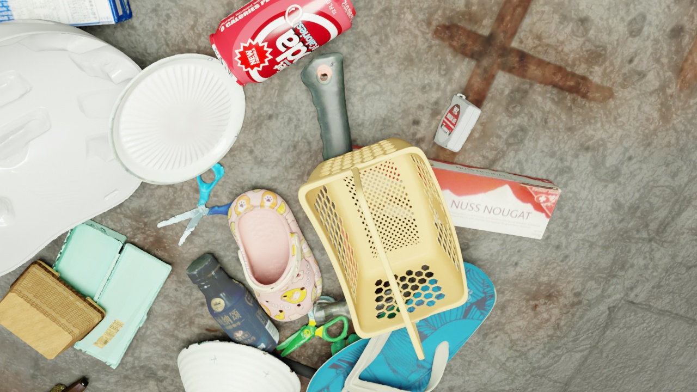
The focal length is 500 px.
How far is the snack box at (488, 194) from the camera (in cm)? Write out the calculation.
Edge pixels: (433, 172), (560, 194)
Actual span across the line of sight ≈ 16.1 cm
Span in the image = √((560 − 433)² + (194 − 172)²) = 129 px
Distance = focal length × actual span / span in the image = 500 × 16.1 / 129 = 62.4 cm
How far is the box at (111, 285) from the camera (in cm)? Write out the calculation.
Edge pixels: (129, 243), (75, 348)
Actual span across the line of sight ≈ 15.8 cm
Span in the image = √((129 − 75)² + (348 − 243)²) = 118 px
Distance = focal length × actual span / span in the image = 500 × 15.8 / 118 = 66.9 cm
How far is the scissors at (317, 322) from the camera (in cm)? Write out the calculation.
Edge pixels: (333, 298), (281, 356)
Actual span across the line of sight ≈ 11.0 cm
Span in the image = √((333 − 281)² + (356 − 298)²) = 78 px
Distance = focal length × actual span / span in the image = 500 × 11.0 / 78 = 70.5 cm
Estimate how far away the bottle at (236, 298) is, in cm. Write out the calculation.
Edge pixels: (194, 260), (271, 352)
Actual span across the line of sight ≈ 16.0 cm
Span in the image = √((271 − 194)² + (352 − 260)²) = 120 px
Distance = focal length × actual span / span in the image = 500 × 16.0 / 120 = 66.7 cm
